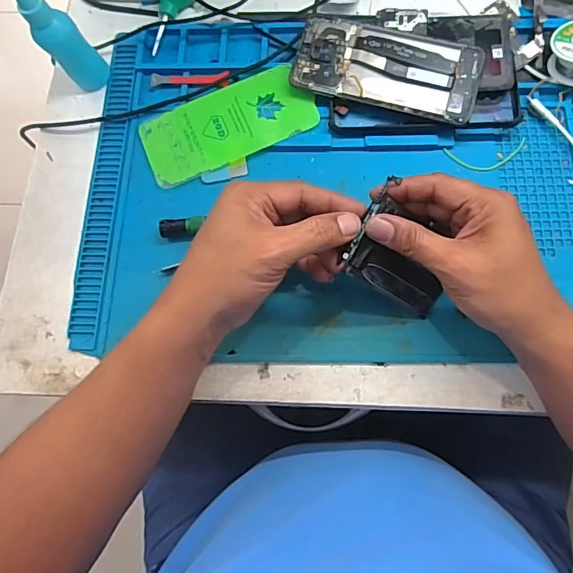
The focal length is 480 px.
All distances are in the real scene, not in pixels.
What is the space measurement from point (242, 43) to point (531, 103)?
278 mm

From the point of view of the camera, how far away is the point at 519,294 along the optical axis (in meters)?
0.302

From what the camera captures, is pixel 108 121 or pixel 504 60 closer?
pixel 504 60

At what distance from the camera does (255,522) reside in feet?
1.184

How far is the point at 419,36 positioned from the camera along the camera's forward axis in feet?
1.330

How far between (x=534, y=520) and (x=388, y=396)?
0.867 feet

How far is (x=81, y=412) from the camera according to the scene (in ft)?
1.106

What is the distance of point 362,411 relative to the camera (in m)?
0.453

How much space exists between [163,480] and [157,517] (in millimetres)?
37

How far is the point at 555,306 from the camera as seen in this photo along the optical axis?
0.303m

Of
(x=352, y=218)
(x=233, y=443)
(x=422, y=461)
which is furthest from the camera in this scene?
(x=233, y=443)

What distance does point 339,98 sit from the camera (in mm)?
412

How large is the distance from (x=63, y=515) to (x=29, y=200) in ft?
0.867

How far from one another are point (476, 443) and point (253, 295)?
352 millimetres

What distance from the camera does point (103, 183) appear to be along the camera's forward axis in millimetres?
445

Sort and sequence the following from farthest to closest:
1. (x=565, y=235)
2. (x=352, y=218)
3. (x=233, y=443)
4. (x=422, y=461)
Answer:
(x=233, y=443), (x=422, y=461), (x=565, y=235), (x=352, y=218)

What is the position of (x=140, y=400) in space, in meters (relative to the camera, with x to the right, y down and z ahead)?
(-0.093, 0.071, 0.335)

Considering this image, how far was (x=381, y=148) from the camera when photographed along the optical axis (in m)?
0.416

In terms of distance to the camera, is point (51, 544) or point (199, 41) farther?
point (199, 41)

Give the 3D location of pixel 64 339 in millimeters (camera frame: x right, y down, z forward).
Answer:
(-180, 39, 422)

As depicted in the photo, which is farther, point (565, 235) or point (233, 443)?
point (233, 443)

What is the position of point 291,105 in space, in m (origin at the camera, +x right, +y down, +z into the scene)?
(0.007, -0.169, 0.427)

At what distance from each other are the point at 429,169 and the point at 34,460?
0.360 m
